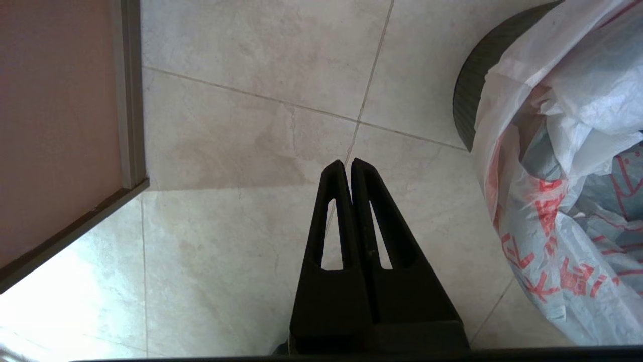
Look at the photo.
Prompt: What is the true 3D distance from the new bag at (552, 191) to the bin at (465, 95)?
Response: 236mm

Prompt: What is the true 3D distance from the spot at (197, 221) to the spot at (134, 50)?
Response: 269mm

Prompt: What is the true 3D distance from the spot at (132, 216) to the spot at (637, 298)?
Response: 632mm

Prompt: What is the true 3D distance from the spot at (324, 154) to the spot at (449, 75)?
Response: 190mm

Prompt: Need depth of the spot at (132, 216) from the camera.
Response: 557mm

